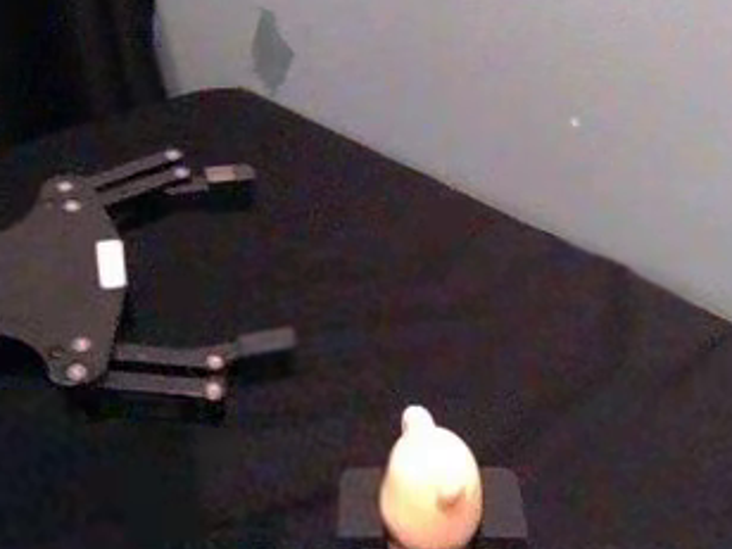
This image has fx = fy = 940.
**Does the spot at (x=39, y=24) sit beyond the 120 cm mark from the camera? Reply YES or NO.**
NO

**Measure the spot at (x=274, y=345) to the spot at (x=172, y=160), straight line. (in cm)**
9.2 cm

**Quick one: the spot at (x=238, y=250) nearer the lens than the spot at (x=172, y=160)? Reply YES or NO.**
NO

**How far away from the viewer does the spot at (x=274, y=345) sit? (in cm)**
30.6 cm

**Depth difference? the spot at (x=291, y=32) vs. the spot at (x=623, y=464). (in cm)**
33.2 cm

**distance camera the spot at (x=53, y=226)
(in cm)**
32.4 cm

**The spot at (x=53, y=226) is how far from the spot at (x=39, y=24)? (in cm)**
66.1 cm

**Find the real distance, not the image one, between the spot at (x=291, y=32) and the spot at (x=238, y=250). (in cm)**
22.5 cm

